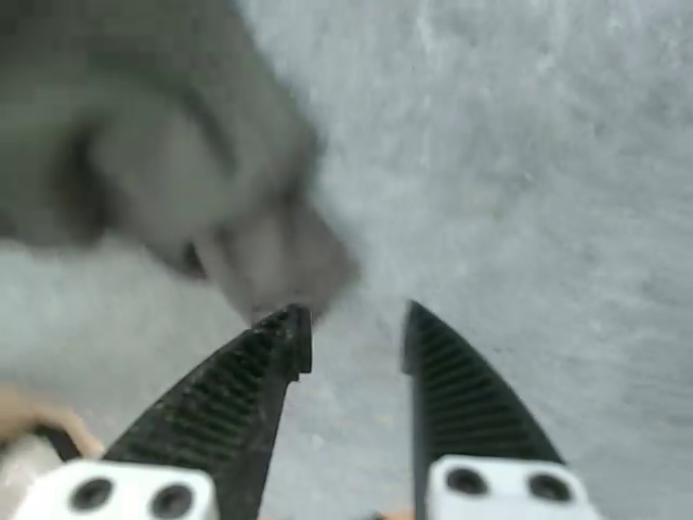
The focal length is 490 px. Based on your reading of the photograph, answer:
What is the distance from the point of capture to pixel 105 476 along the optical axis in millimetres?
75

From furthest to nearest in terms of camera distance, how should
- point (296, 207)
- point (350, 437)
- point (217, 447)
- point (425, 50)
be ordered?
point (350, 437)
point (296, 207)
point (425, 50)
point (217, 447)

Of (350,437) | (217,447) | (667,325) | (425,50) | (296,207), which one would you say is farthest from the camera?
(350,437)

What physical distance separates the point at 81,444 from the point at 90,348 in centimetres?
6.7

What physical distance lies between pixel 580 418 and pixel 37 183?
23.7 cm

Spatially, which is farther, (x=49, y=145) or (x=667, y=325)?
(x=667, y=325)

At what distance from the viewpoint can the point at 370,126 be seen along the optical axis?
0.154 meters

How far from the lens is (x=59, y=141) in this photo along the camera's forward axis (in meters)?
0.156

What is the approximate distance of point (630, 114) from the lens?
0.149m

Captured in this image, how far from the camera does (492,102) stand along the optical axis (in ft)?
0.489

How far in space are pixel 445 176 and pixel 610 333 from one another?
0.097 metres

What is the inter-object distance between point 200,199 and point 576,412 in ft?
0.604

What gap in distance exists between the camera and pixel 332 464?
0.803 ft

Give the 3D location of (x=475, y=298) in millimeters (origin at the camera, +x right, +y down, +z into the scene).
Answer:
(52, 17, 187)

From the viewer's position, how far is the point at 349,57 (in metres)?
0.143

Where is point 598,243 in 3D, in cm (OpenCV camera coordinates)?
(9.0, -0.4, 17.3)

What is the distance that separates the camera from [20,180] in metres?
0.162

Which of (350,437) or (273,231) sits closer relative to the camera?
(273,231)

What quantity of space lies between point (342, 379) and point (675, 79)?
15.9 centimetres

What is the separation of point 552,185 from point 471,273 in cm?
4.1

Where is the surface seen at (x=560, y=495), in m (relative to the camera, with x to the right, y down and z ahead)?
(0.033, 0.036, 0.074)

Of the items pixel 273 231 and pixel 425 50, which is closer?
pixel 425 50

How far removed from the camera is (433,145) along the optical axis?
0.156 m
